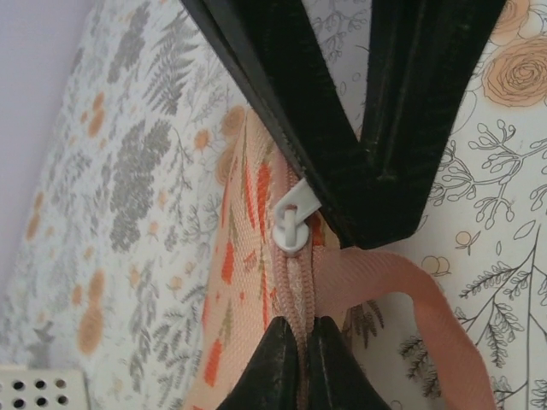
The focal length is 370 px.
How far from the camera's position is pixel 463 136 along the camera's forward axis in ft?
0.610

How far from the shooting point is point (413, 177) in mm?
76

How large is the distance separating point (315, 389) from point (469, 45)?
0.068 m

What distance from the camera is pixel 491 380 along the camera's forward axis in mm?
149

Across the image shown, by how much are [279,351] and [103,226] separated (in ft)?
1.256

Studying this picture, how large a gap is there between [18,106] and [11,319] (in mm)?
324

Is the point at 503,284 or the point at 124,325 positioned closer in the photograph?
the point at 503,284

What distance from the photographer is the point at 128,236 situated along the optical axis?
370 millimetres

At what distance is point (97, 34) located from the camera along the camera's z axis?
627 millimetres

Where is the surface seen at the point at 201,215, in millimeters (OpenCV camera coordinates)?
(-58, 9, 306)

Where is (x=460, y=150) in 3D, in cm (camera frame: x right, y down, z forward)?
(9.6, -2.8, 18.5)

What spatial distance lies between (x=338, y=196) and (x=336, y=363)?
31 millimetres

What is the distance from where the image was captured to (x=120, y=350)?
323 mm

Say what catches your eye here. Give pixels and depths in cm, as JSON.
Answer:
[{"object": "white zip slider", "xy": [291, 230], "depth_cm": 8.7}]

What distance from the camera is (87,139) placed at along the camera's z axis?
1.686ft

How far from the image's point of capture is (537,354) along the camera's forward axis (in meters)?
0.141

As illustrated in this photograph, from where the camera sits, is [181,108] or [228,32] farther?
[181,108]

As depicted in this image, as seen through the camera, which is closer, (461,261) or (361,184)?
(361,184)
